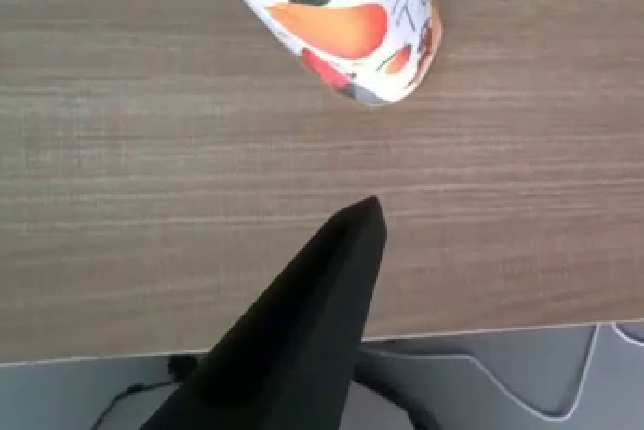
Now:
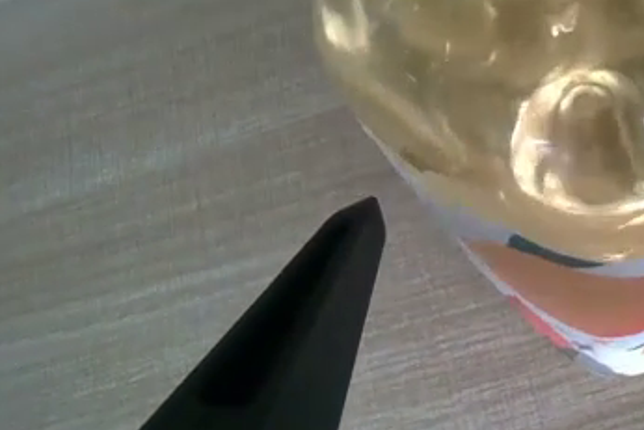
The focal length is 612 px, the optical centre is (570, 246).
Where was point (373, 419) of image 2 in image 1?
[173, 78]
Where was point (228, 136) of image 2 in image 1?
out of view
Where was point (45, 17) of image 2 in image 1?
out of view
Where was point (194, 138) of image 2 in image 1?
out of view
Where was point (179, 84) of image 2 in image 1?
out of view
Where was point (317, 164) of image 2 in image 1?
out of view
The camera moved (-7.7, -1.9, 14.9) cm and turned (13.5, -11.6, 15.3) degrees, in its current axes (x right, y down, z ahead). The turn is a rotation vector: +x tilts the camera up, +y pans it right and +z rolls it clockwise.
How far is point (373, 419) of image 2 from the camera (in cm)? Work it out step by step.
Match in image 1: (173, 78)
Lens distortion: small
Without the rotation = (173, 78) rotated by (-13.5, 11.6, -15.3) degrees = (326, 316)
Shift in y = 316 - 419 = -103 px
Pixels from centre = 316 - 246 = 70 px
Depth = (focal length * move down - pixels from centre * move ahead) / shift = (612 * (-1.9) - 70 * 14.9) / (-103) = (-1162.8 - 1043) / (-103) = -2205.8 / (-103) = 21.4 cm
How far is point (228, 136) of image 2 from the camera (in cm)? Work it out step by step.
Match in image 1: out of view, so can't triangulate
Depth: about 24.5 cm
